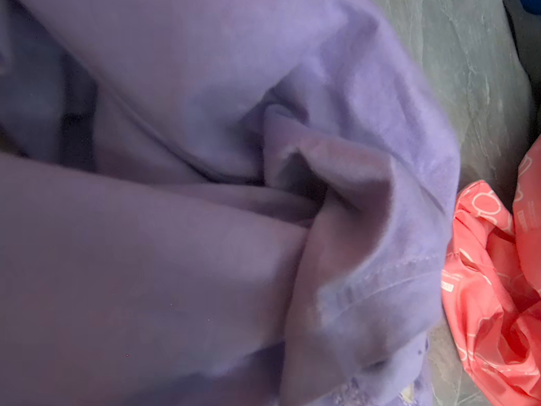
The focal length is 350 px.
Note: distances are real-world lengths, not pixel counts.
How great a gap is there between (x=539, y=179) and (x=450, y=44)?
13.1 cm

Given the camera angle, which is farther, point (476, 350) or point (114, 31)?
point (476, 350)

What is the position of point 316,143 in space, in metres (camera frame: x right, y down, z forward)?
(0.015, -0.017, 0.108)

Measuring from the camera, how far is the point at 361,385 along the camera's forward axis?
98mm

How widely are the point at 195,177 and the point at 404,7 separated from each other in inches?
8.31

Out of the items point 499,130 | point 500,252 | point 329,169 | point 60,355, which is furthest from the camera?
point 499,130

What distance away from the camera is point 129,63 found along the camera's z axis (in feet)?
0.32

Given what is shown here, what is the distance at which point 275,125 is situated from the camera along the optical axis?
0.12 m

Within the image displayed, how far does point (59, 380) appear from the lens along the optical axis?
83 mm

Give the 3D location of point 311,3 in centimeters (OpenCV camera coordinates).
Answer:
(1.2, -5.2, 10.1)

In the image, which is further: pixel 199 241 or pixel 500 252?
pixel 500 252

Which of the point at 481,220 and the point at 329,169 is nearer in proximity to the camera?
the point at 329,169

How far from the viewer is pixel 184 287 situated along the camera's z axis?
0.300 ft

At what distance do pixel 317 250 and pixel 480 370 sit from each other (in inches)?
9.90

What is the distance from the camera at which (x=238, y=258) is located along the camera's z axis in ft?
0.32

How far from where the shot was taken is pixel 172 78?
0.10 metres

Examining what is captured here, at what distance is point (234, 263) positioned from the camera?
96mm

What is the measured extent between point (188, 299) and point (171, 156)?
4.3 centimetres

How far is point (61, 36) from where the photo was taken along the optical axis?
0.10 m

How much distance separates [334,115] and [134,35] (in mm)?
58

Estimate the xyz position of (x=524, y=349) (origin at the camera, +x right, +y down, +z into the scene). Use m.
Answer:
(0.198, 0.107, 0.230)

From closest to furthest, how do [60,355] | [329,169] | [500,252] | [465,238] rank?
[60,355] → [329,169] → [465,238] → [500,252]

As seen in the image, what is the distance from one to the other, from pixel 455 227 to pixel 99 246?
24.5 cm
